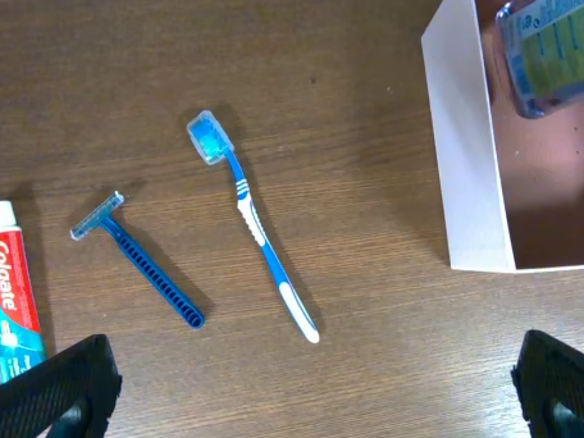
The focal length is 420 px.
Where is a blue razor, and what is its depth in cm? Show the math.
Position in the image: (140, 259)
Edge pixels: (92, 212), (195, 328)
Size in pixels = √((195 − 92)² + (328 − 212)²) = 155 px
Actual size ≈ 11.2 cm
Depth = focal length × actual size / size in pixels = 420 × 11.2 / 155 = 30.3 cm
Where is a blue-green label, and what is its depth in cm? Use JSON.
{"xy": [562, 41], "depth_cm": 22.8}
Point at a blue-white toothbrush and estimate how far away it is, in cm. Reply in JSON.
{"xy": [251, 227], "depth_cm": 30.7}
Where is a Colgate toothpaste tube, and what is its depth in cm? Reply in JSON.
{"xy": [13, 291], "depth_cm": 28.4}
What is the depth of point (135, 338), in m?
0.300
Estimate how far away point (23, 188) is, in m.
0.309
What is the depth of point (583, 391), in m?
0.073
